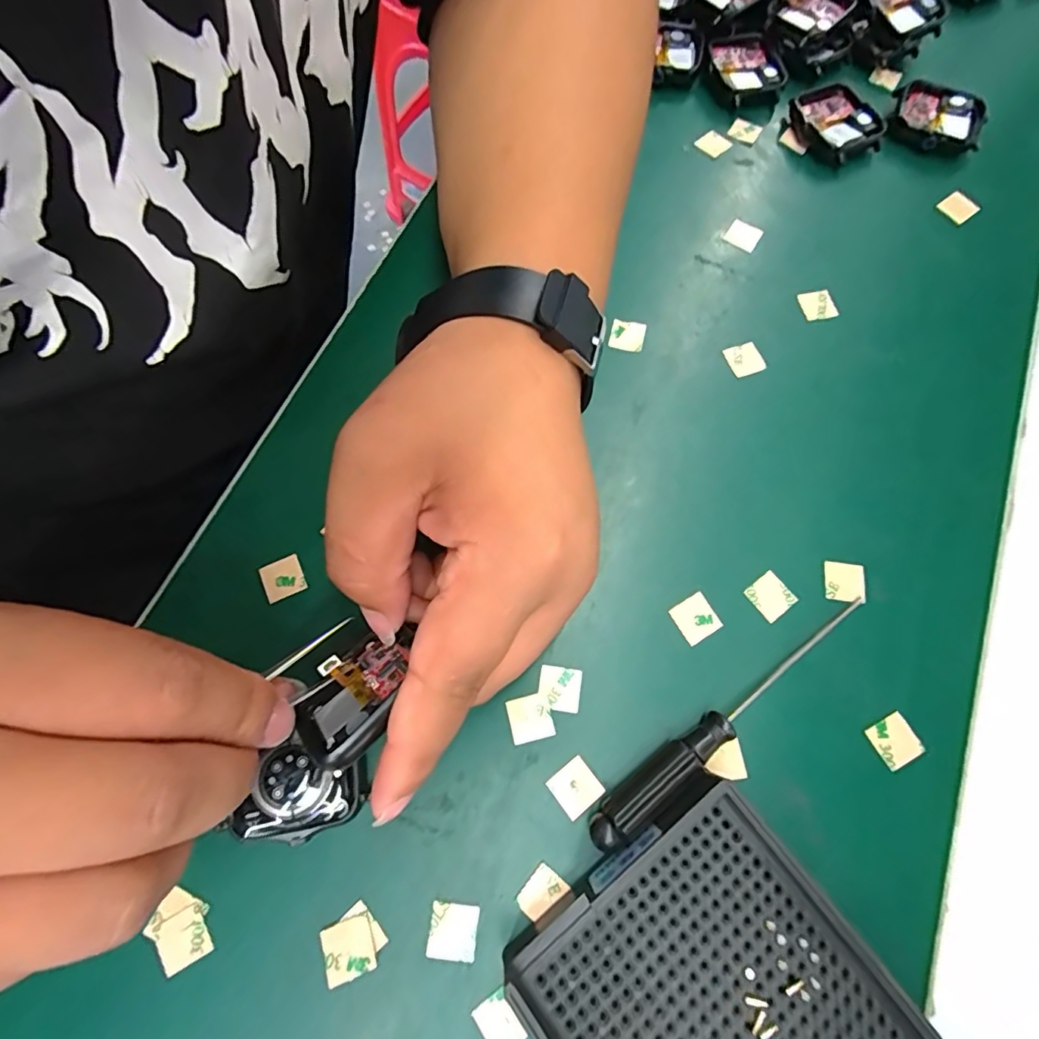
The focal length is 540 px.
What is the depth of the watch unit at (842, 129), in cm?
28.8
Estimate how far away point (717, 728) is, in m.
0.185
